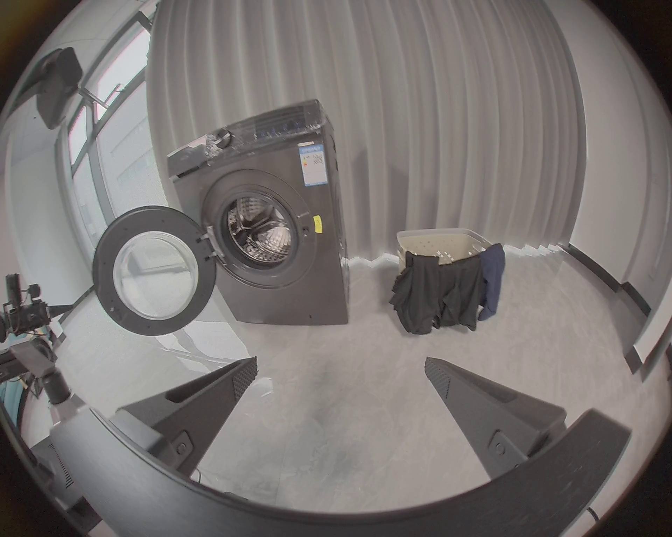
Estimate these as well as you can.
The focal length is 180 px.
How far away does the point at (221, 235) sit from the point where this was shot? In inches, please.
24.0in.
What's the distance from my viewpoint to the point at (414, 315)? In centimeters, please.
59.9cm.
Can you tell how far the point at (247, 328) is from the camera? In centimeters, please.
84.9cm.
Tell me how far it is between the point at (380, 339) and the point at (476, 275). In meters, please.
0.443m.
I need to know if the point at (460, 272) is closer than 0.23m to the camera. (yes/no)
No.
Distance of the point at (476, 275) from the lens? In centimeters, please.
53.7cm.
